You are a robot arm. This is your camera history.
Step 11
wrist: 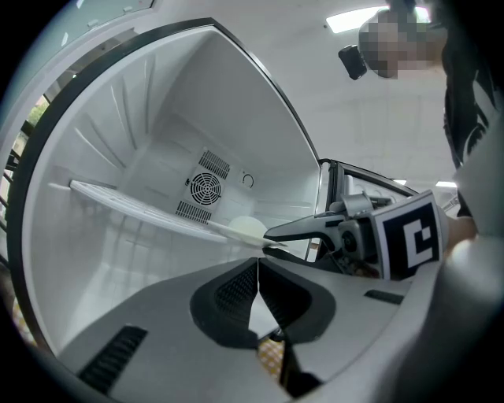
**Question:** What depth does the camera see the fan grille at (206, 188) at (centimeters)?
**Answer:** Approx. 28.8 centimeters.

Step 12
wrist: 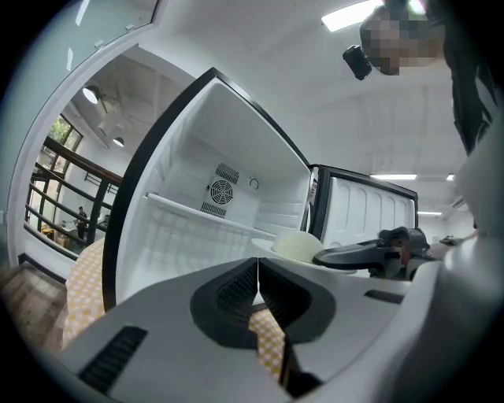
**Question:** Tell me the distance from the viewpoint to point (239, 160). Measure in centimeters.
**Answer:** Approx. 40.7 centimeters.

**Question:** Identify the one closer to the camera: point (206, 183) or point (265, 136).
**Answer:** Point (265, 136).

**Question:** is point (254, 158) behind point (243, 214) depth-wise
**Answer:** No.

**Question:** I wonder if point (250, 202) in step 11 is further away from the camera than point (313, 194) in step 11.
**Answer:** Yes.

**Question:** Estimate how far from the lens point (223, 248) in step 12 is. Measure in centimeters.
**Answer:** Approx. 40.5 centimeters.

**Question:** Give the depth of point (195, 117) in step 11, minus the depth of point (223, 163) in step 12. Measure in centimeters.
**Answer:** -17.3 centimeters.

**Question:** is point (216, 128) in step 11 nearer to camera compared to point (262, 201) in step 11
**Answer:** Yes.

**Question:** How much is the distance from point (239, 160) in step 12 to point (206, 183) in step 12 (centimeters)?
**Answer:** Approx. 14.3 centimeters.

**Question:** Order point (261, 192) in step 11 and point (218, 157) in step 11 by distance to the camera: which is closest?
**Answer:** Point (218, 157) in step 11.

